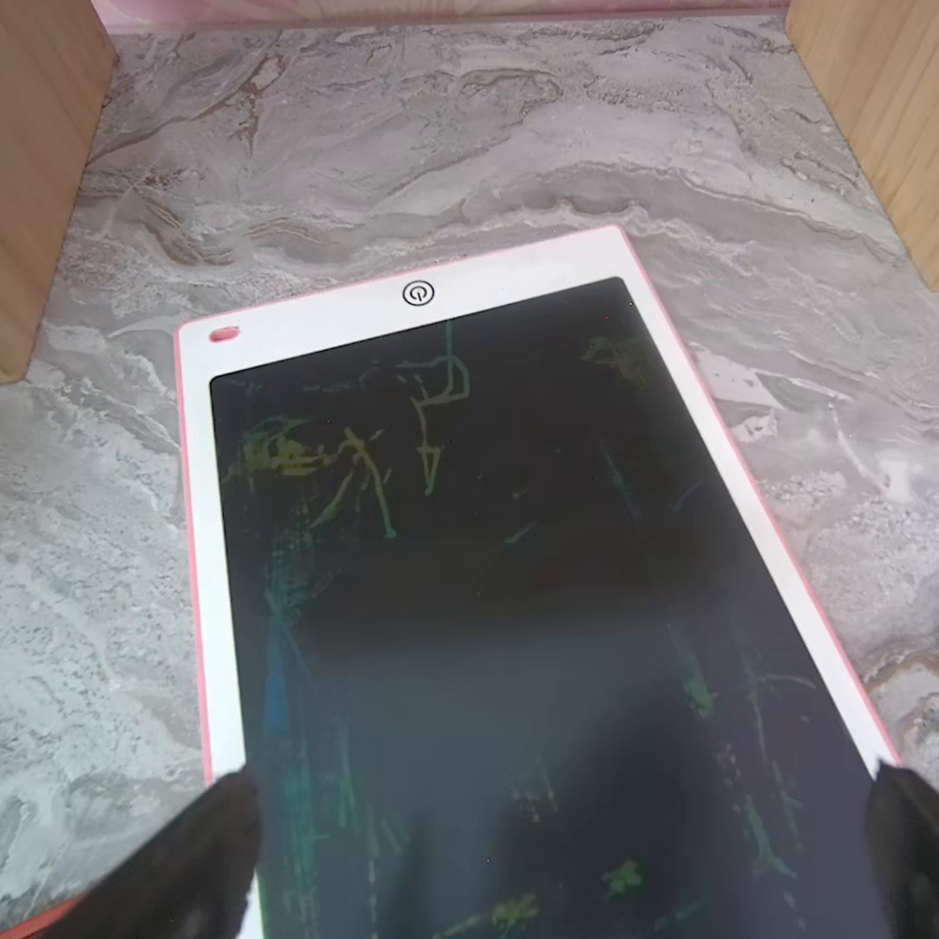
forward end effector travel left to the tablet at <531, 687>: 78 mm
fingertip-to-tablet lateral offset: 10 mm to the left
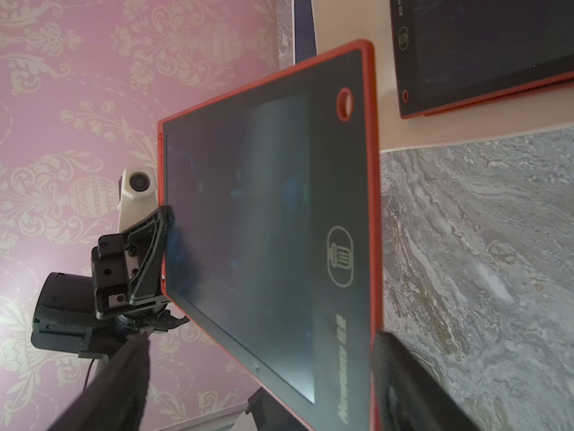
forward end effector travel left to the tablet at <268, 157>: 88 mm
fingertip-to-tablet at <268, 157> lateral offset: 4 mm to the right
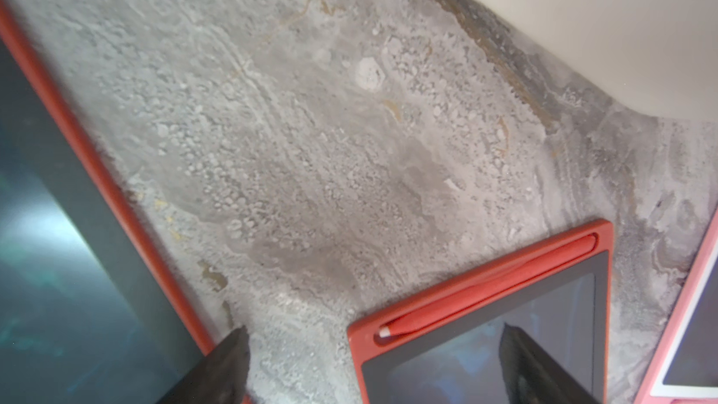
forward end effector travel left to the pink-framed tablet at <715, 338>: 81 mm
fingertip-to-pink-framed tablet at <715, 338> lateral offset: 248 mm to the right
